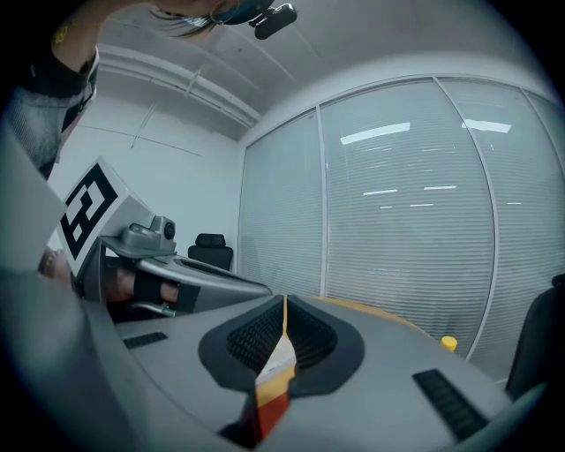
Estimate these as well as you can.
Work out how far the point at (257, 239) is from the camera's viewpoint. Round it.
131 cm.

Tell me the distance from the viewpoint to the point at (329, 218). Round it.
88 cm.

Is the point at (350, 148) nearer to the camera than the point at (269, 161), or the other way round?
The point at (350, 148).

The point at (229, 125): more than 100 cm from the lens or not?
Yes.

I want to know how far the point at (243, 249) is from the point at (229, 125). Round it.
183 cm.

What distance is the point at (243, 249) from the camera at? Round it.
145 cm.

